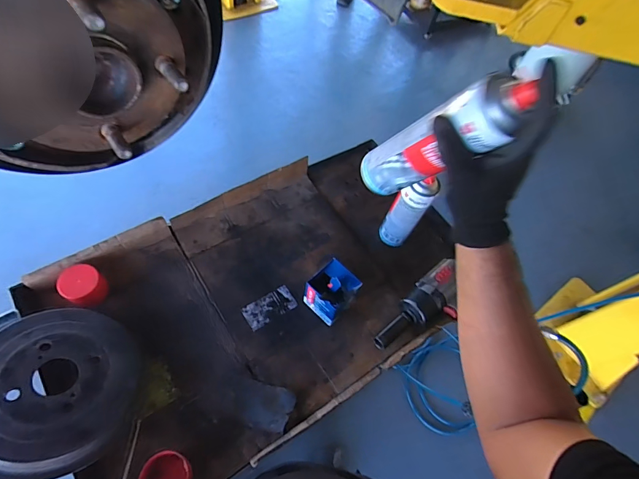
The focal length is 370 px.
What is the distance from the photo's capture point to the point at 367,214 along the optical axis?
0.849 m

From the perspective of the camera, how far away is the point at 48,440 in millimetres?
481

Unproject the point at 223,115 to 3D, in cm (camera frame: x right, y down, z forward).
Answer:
(-56.1, -72.5, 213.6)

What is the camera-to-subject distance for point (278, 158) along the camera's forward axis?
2.335 metres

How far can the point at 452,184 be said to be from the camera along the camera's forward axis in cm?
37.6

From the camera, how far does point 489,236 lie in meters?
0.388

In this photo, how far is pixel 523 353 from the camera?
1.228ft

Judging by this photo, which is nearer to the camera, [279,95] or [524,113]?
[524,113]

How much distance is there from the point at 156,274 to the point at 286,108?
189.4 cm

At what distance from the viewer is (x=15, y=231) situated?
5.128 feet

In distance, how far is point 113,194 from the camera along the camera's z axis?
1722 mm

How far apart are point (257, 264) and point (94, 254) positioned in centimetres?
29.7

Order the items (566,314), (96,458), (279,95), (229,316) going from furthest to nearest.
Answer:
1. (279,95)
2. (566,314)
3. (229,316)
4. (96,458)

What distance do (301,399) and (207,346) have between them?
0.633 ft

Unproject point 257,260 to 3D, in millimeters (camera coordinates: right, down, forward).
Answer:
(-128, 43, 755)

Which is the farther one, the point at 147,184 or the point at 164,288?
the point at 147,184

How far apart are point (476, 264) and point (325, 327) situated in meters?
0.378

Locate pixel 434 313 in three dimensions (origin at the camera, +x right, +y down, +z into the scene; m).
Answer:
(0.220, 0.142, 0.701)

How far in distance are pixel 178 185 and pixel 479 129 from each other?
1.838 m

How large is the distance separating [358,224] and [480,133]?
518 millimetres

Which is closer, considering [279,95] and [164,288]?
[164,288]

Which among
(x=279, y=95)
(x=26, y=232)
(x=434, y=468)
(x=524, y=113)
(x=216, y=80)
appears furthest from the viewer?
(x=279, y=95)

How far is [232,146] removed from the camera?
2.155 metres
